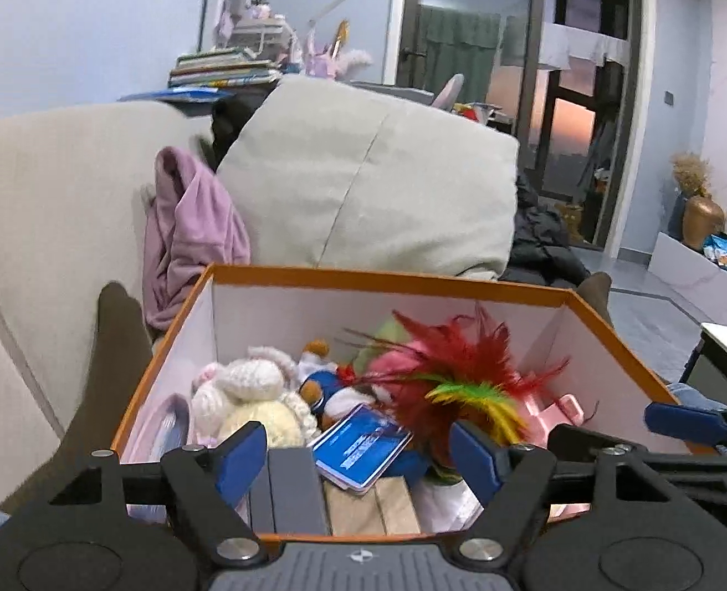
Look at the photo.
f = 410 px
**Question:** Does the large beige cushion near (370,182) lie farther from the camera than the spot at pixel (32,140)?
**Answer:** yes

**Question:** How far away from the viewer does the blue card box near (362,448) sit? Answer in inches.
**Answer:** 8.3 inches

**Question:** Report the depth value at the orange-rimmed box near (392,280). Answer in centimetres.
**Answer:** 29.9 centimetres

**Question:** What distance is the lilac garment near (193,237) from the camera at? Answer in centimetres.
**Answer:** 41.1 centimetres

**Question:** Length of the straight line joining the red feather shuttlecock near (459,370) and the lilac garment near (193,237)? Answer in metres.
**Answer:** 0.310 metres

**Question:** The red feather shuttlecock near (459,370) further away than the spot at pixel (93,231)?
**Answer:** no

